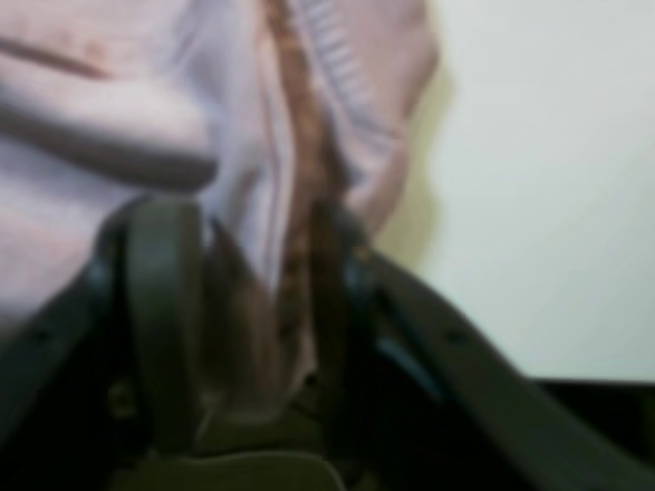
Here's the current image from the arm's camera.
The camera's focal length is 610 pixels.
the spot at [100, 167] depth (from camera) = 122 mm
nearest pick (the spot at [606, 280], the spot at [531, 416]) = the spot at [531, 416]
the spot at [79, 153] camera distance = 120 mm
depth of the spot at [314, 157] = 125 mm
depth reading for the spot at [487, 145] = 152 mm
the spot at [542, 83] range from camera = 156 mm
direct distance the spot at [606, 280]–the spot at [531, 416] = 100 mm
